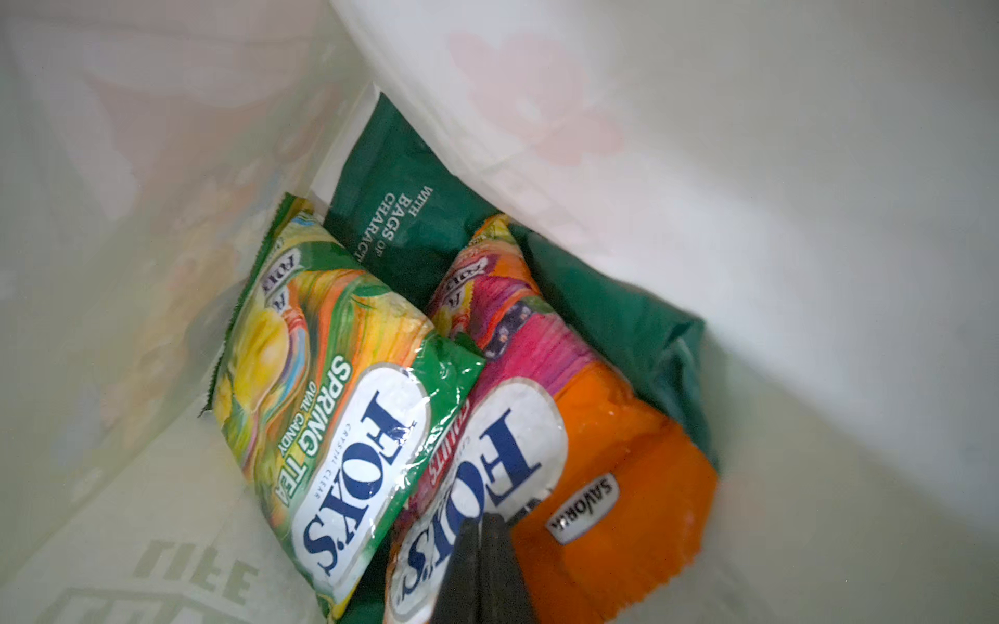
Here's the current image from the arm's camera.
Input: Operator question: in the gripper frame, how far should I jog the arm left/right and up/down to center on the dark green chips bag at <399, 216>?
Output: Left by 40 mm, up by 57 mm
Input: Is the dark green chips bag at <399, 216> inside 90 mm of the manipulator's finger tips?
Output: No
